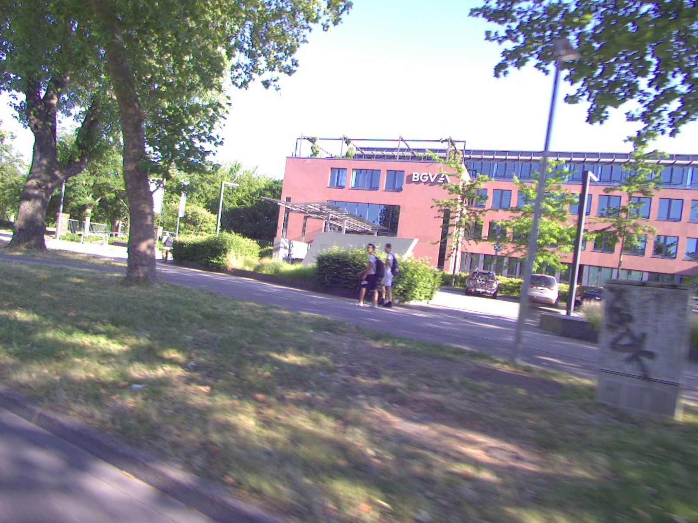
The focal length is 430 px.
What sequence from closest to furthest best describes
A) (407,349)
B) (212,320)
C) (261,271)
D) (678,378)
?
(678,378)
(407,349)
(212,320)
(261,271)

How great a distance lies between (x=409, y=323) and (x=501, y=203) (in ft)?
147

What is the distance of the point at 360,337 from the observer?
7746 millimetres

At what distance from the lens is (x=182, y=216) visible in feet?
126

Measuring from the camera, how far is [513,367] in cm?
611

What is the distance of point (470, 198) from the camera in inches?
1239

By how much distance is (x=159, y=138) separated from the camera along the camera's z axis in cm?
1042

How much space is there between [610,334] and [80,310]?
803 cm

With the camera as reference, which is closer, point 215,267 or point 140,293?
point 140,293

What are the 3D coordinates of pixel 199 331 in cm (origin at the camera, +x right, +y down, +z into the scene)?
(-242, 109, 700)

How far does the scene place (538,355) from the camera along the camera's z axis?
25.5ft

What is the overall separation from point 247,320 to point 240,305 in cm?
181

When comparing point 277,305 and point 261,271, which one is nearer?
point 277,305

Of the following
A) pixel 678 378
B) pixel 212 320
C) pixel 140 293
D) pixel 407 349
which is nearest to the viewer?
pixel 678 378

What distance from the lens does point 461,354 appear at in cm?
661

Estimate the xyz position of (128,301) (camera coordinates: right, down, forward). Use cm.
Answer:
(-444, 78, 875)

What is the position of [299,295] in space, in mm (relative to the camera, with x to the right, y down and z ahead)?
(-1556, 1055, 13767)

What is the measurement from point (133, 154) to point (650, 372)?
1052cm

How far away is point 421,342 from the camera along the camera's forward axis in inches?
293

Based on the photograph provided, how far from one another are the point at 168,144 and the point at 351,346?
22.5ft

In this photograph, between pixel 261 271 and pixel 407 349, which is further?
pixel 261 271

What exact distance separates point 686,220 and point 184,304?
51731 millimetres

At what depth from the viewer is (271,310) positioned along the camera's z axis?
898cm
